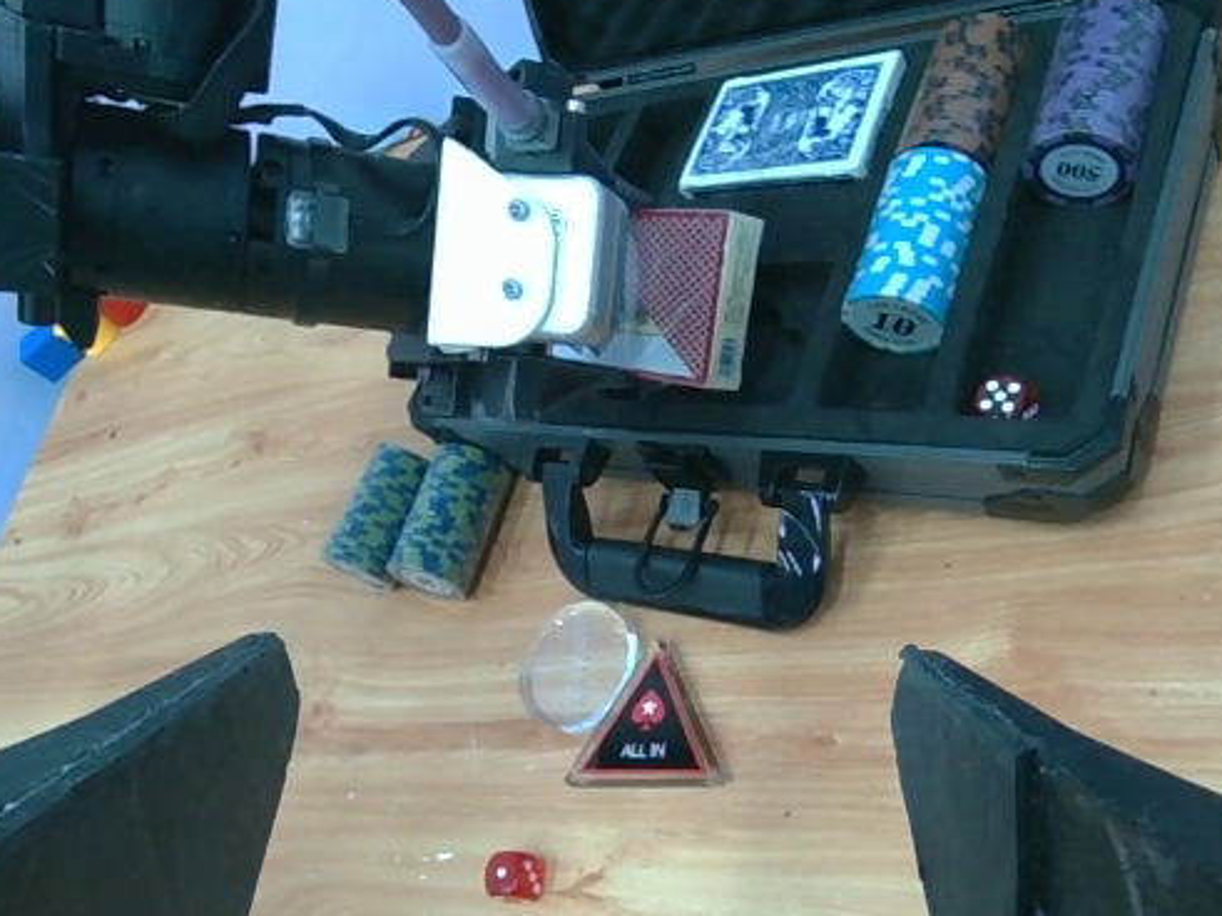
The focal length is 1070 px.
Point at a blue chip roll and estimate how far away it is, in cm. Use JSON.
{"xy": [894, 309], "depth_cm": 38.7}
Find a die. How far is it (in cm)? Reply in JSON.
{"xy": [513, 882], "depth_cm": 41.5}
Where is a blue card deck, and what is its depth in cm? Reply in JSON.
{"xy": [792, 123], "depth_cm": 46.4}
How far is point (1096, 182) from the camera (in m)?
0.39
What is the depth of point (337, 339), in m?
0.69
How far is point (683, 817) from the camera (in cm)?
40.8
